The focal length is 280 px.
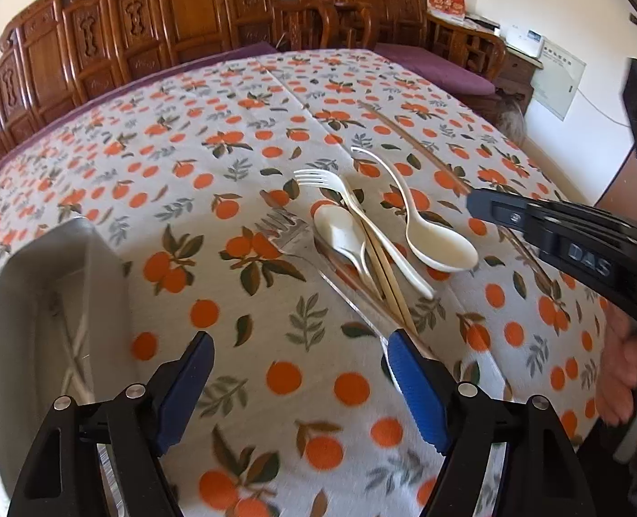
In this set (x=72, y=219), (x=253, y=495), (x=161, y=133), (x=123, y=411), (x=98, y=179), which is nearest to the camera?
(x=123, y=411)

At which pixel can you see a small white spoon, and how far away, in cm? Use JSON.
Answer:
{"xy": [338, 234], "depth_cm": 19.1}

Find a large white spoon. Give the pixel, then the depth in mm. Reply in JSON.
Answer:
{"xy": [438, 245], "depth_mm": 201}

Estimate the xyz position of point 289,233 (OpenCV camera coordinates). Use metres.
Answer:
(-0.022, -0.018, 0.205)

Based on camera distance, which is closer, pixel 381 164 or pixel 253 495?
pixel 253 495

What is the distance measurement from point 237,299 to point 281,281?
1.27 inches

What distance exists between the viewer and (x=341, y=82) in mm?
395

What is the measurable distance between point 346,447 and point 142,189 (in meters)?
0.284

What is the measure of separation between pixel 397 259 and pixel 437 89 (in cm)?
43.5

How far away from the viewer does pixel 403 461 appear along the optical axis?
12.4 centimetres

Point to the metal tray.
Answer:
[20,297]

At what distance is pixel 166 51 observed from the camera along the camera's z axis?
2.550 ft

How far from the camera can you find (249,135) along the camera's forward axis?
28.8 cm

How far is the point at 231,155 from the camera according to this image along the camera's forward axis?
0.266 m

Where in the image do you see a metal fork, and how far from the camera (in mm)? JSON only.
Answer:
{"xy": [288, 236], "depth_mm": 204}

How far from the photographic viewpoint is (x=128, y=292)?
0.174m

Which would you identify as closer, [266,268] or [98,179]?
[266,268]

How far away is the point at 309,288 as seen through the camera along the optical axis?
0.608ft

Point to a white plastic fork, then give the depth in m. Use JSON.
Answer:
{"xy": [324, 179], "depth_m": 0.241}

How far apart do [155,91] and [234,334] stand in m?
0.513

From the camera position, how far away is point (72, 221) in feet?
0.472

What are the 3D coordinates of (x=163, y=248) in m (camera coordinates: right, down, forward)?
(-0.123, -0.009, 0.198)
